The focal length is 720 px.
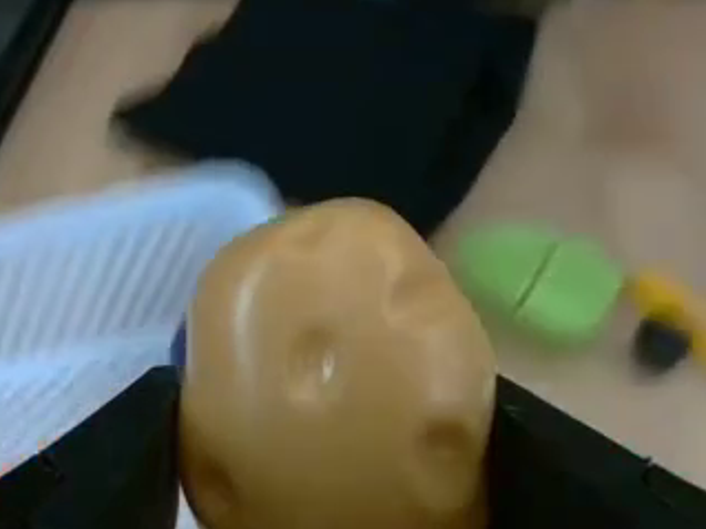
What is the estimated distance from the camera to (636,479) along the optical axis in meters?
0.075

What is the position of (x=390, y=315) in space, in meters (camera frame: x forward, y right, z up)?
(0.082, 0.004, -0.006)

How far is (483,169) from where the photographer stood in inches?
17.44

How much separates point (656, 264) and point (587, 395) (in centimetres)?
9.6

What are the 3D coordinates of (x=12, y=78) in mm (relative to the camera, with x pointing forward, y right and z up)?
(474, -238, 130)

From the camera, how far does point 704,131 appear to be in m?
0.470

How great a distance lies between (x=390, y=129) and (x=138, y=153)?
6.26 inches

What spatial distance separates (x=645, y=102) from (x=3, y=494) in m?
0.495

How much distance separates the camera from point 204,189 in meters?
0.305

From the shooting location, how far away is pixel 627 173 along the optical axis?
0.442 metres

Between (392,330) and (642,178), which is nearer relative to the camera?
(392,330)

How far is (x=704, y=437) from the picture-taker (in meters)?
0.328

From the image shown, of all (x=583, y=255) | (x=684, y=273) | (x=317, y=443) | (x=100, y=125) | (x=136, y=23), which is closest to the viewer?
(x=317, y=443)

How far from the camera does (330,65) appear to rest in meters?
0.480

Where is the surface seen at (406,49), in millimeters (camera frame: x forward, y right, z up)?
(485, 33, 142)

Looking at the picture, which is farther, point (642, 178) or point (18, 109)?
point (18, 109)

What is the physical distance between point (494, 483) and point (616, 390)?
0.892 ft

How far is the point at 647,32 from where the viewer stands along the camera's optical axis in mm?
546

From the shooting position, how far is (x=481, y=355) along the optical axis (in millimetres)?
87

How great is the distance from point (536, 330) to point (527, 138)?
0.161m

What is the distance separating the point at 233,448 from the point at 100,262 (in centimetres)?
25.4

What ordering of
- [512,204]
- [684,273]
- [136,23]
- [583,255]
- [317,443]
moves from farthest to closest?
1. [136,23]
2. [512,204]
3. [684,273]
4. [583,255]
5. [317,443]

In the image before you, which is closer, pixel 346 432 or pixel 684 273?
pixel 346 432
